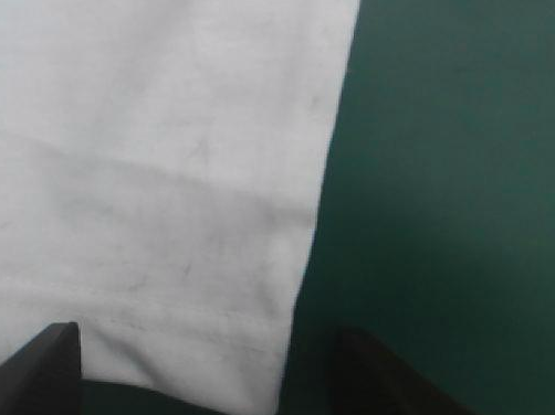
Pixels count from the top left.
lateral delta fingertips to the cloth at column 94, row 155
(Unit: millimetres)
Left: 25 millimetres
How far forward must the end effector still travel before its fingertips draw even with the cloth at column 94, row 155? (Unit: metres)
0.018 metres
